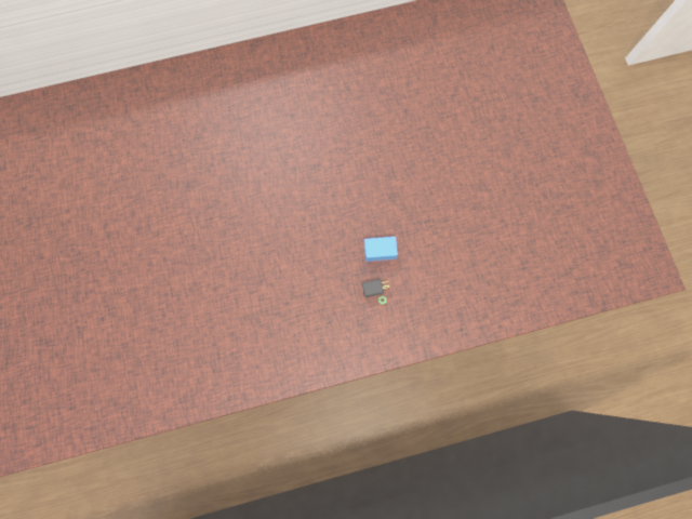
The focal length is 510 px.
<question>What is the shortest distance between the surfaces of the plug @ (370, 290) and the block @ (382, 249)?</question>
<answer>48 mm</answer>
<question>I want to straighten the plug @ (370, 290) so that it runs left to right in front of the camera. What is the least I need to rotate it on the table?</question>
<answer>12°</answer>
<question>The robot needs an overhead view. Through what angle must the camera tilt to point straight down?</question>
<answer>13°</answer>
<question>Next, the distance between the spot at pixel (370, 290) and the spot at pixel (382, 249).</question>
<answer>95 mm</answer>
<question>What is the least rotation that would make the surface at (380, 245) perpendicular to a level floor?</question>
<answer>90°</answer>
